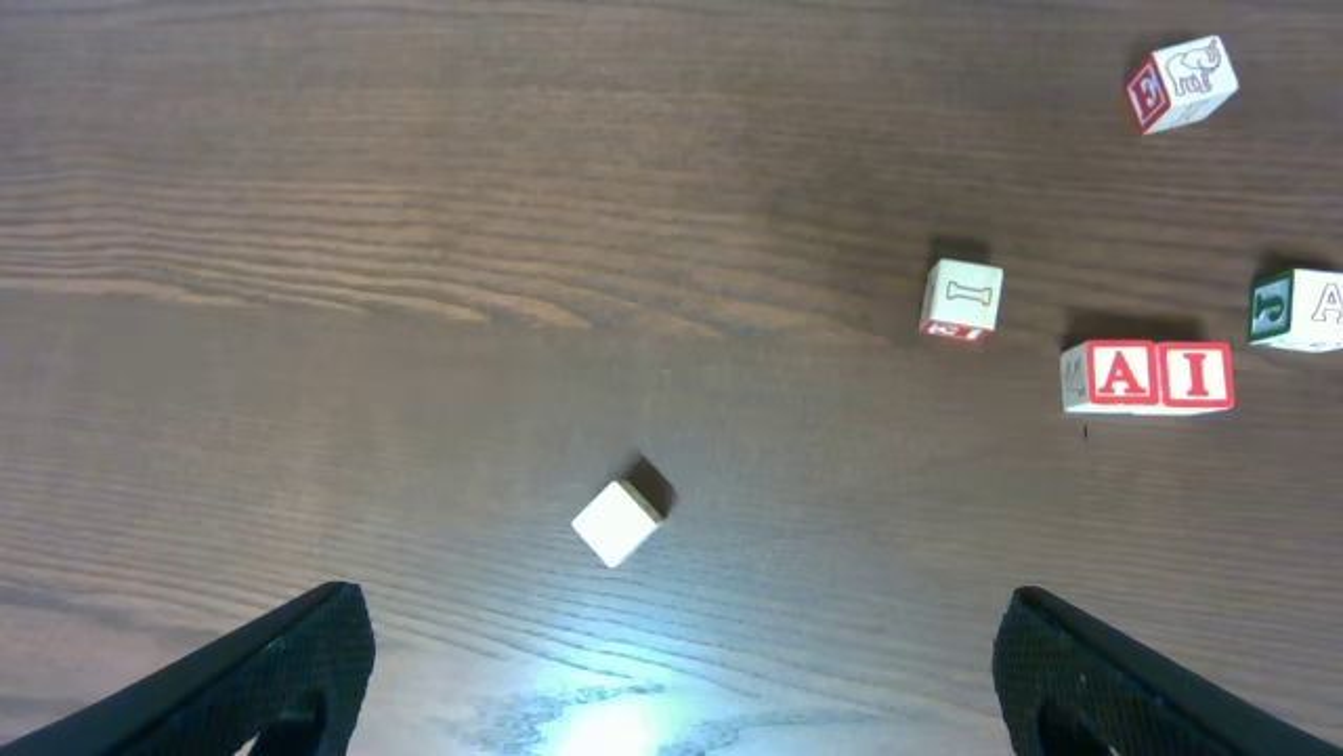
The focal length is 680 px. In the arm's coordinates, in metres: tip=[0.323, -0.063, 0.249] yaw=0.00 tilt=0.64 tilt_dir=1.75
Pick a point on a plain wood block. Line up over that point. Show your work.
Plain wood block: pixel (617, 521)
Where the gripper would land: (738, 530)
Offset right in the picture ≈ -0.057 m
Offset up in the picture ≈ 0.005 m
Picture right, in the arm's axes = (cos(yaw), sin(yaw)) = (cos(0.00), sin(0.00)) = (1.000, 0.000)
Picture up, in the arm's axes = (-sin(yaw), cos(yaw)) = (0.000, 1.000)
Move = offset right × picture right + offset up × picture up = -0.057 × (1.000, 0.000) + 0.005 × (0.000, 1.000) = (-0.057, 0.005) m
New position = tip + move = (0.323, -0.063) + (-0.057, 0.005) = (0.266, -0.058) m
Distance to move = √((-0.057)² + 0.005²) = 0.057 m
Lined up before moving (within 0.02 m)? 0.057 ≥ 0.02, so no
